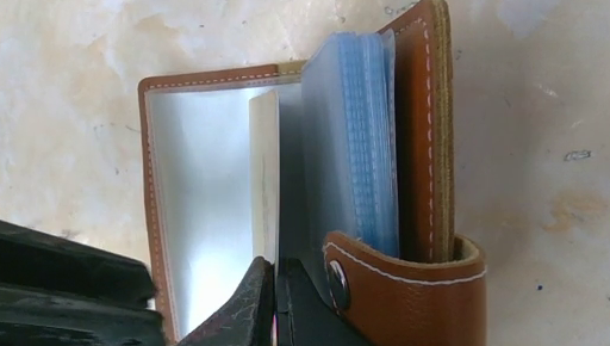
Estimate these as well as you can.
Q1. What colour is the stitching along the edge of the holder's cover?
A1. White or off-white.

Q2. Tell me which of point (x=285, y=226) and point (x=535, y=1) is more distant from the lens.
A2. point (x=285, y=226)

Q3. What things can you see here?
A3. I can see an open card holder with clear plastic sleeves, a pale card, and dark gripper fingers on a mottled surface.

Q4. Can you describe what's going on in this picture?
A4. A dark gripper is reaching toward a pale card standing up in an open, wallet-like holder that has clear plastic sleeves.

